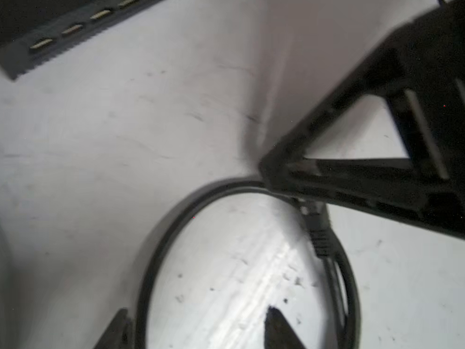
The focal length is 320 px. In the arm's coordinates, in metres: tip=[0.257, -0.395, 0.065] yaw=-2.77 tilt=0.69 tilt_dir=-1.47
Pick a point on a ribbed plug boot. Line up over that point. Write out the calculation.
Ribbed plug boot: at (319, 230)
Spot straight below the gripper: (168, 286)
Error right in the image: about 0.074 m
Error up in the image: about 0.022 m
Image right, in the arm's axes = (cos(yaw), sin(yaw)) = (cos(-2.77), sin(-2.77)) = (-0.932, -0.363)
Image up, in the arm's axes = (-sin(yaw), cos(yaw)) = (0.363, -0.932)
Move = error right * image right + error up * image up = 0.074 * (-0.932, -0.363) + 0.022 * (0.363, -0.932) = (-0.061, -0.047) m
Target = tip + move = (0.257, -0.395) + (-0.061, -0.047) = (0.196, -0.442) m
Length of the move = sqrt((-0.061)^2 + (-0.047)^2) = 0.077 m
Lined up before moving (within 0.02 m)? 0.077 >= 0.02, so no
